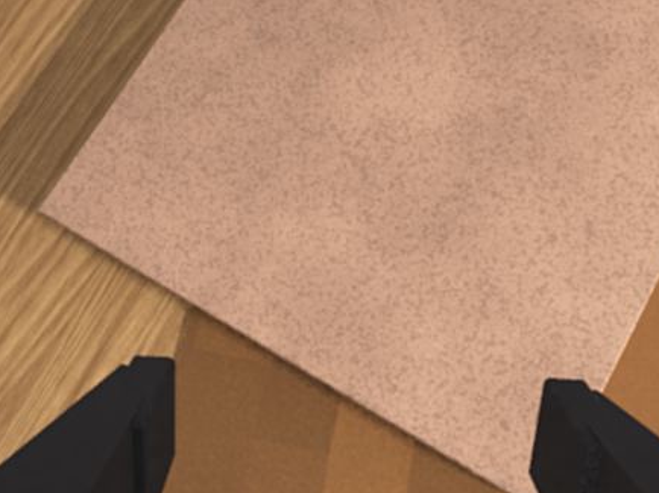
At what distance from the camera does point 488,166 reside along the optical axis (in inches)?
12.21

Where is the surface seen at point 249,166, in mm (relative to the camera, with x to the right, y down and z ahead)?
(-36, -36, 320)

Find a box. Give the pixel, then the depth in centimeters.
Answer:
(421,149), 31.5 centimeters

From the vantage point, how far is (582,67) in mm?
319

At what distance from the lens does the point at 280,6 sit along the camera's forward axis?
0.341 m

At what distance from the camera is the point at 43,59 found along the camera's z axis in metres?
0.394

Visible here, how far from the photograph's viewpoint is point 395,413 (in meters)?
0.286

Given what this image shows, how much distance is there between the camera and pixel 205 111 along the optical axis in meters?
0.330

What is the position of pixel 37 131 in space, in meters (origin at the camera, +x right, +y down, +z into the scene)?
(-0.159, -0.063, 0.382)

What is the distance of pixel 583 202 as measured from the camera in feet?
0.991

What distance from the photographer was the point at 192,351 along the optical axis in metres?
0.339
